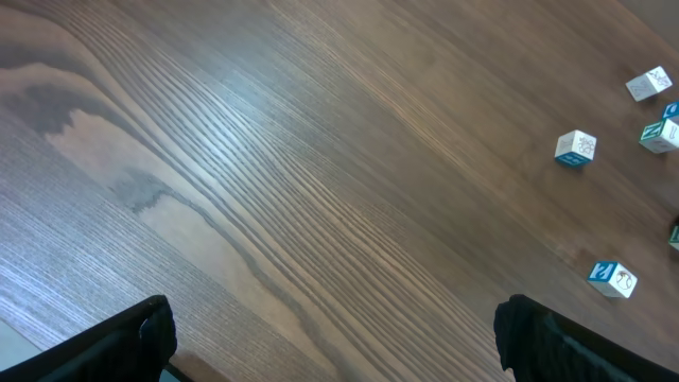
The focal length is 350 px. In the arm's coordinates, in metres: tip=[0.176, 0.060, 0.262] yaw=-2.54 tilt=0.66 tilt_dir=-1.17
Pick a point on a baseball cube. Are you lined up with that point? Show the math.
Baseball cube: at (611, 279)
Where the gripper would land, going straight down: (298, 270)
Error right in the image: about 0.356 m
Error up in the image: about -0.009 m
Image right, in the arm's axes = (cos(yaw), sin(yaw)) = (cos(-2.54), sin(-2.54)) = (-0.824, -0.566)
Image up, in the arm's axes = (-sin(yaw), cos(yaw)) = (0.566, -0.824)
Move = error right * image right + error up * image up = 0.356 * (-0.824, -0.566) + (-0.009) * (0.566, -0.824) = (-0.298, -0.194) m
Goal = tip + move = (0.176, 0.060) + (-0.298, -0.194) = (-0.122, -0.134) m
Distance to move = sqrt((-0.298)^2 + (-0.194)^2) = 0.356 m
Lined up (within 0.02 m)? 0.356 >= 0.02, so no
